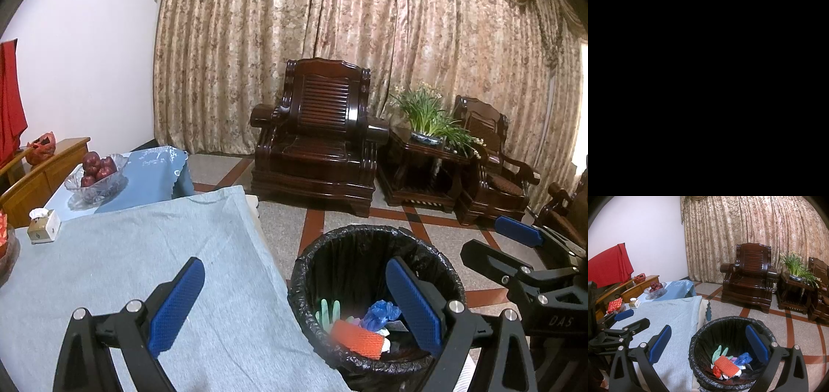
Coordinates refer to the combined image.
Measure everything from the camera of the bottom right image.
Query: How far do you reckon the grey-blue cloth at (666, 316) is from the black liner at (732, 324)?
Result: 39.2cm
Query: depth check: the small tissue box at (634, 303) vs the red wrapper at (717, 371), which is farther
Result: the small tissue box
Query: Seen from the camera, which is farther off, the blue crumpled bag at (743, 359) or pixel (702, 322)?
Result: pixel (702, 322)
